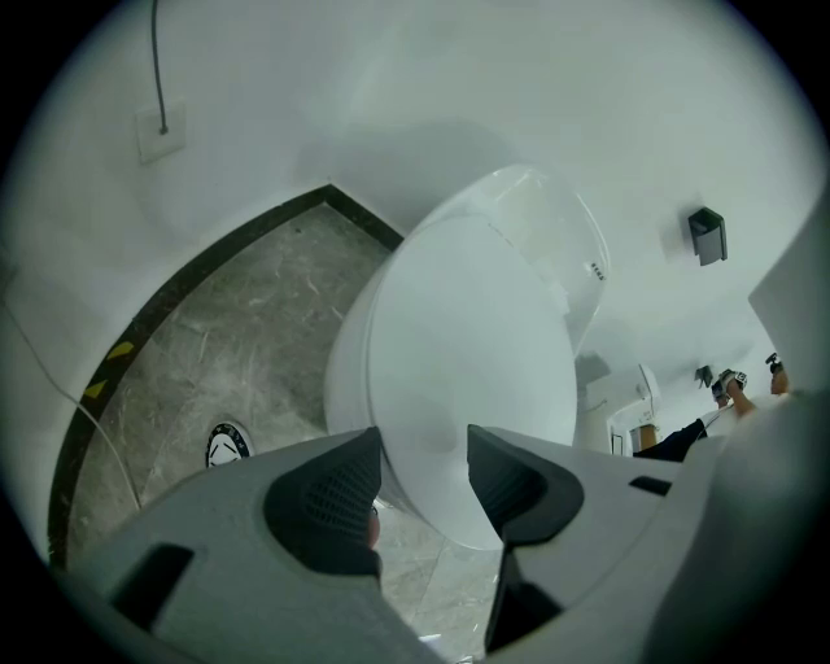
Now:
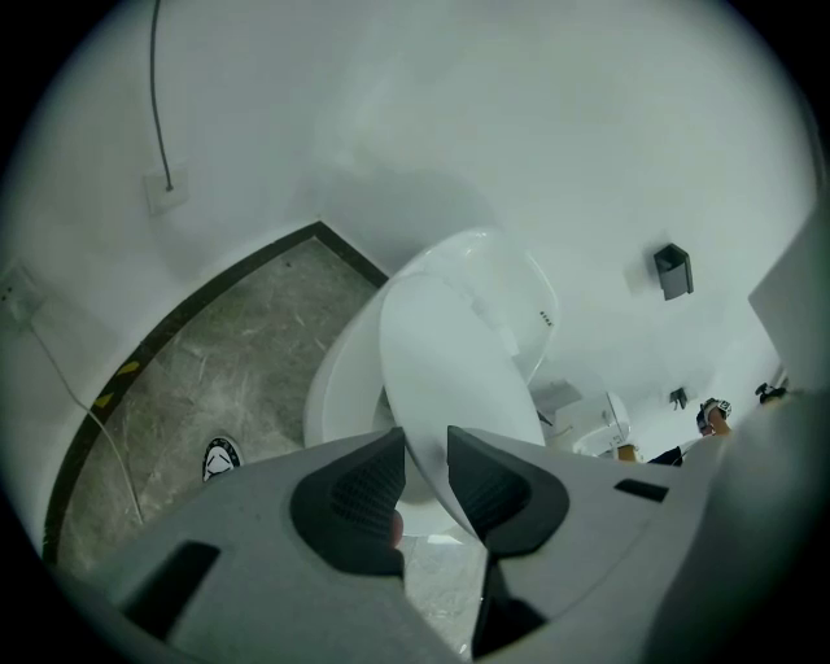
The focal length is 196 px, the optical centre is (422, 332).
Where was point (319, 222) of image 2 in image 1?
[330, 185]
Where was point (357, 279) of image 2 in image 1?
[373, 245]
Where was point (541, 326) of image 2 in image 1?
[592, 280]
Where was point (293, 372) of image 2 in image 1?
[308, 345]
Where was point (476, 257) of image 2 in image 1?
[524, 197]
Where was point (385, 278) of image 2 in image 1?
[401, 239]
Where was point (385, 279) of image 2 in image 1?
[401, 240]
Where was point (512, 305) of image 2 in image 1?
[563, 255]
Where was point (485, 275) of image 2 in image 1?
[533, 219]
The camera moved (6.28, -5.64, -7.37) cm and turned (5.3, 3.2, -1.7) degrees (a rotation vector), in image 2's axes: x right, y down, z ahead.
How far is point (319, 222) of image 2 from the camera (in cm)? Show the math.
Match in image 1: (330, 185)
Lens distortion: too large to triangulate
Estimated depth ~ 74.7 cm
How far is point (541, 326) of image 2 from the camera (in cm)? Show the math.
Match in image 1: (592, 280)
Lens distortion: too large to triangulate
Estimated depth ~ 45.2 cm
